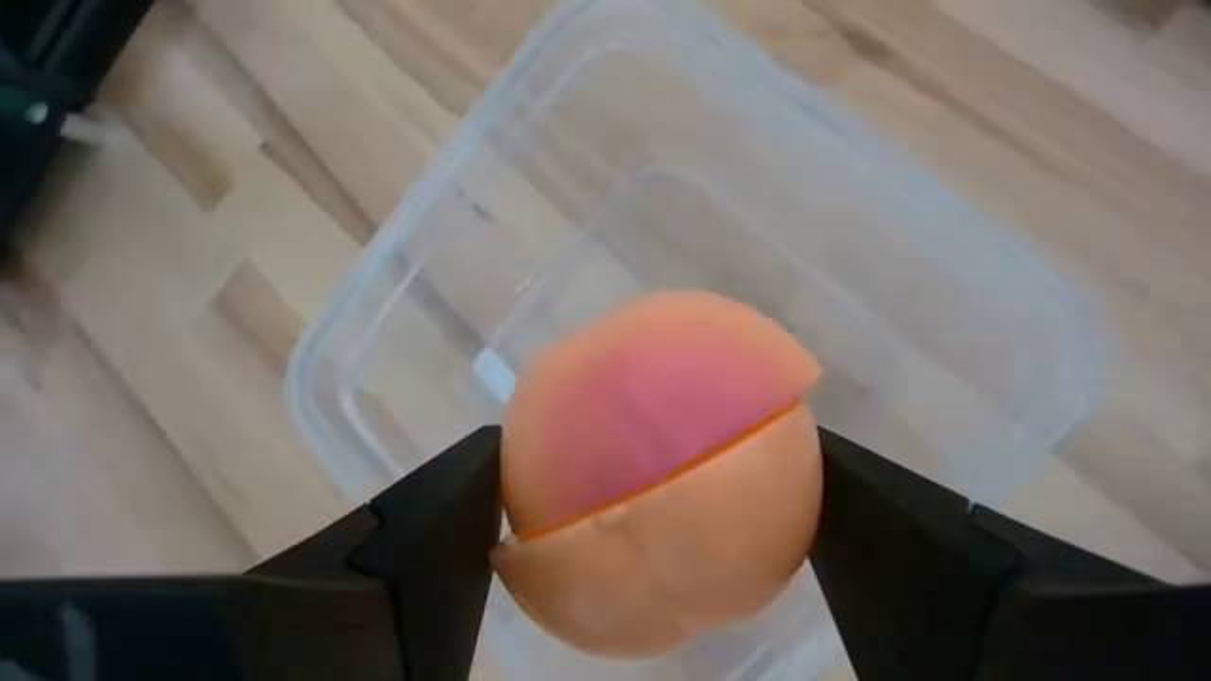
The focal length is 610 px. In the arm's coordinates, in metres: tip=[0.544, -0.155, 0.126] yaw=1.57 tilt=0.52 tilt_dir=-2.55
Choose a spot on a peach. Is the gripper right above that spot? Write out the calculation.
Peach: at (657, 470)
Spot straight below the gripper: (661, 448)
Offset right in the picture ≈ 0.006 m
Offset up in the picture ≈ 0.000 m
Picture right, in the arm's axes = (cos(yaw), sin(yaw)) = (cos(1.57), sin(1.57)) = (0.001, 1.000)
Picture up, in the arm's axes = (-sin(yaw), cos(yaw)) = (-1.000, 0.001)
Move = offset right × picture right + offset up × picture up = 0.006 × (0.001, 1.000) + 0.000 × (-1.000, 0.001) = (0.000, 0.006) m
New position = tip + move = (0.544, -0.155) + (0.000, 0.006) = (0.544, -0.149) m
Length of the move = √(0.000² + 0.006²) = 0.006 m
Lined up (within 0.02 m)? 0.006 < 0.02, so yes
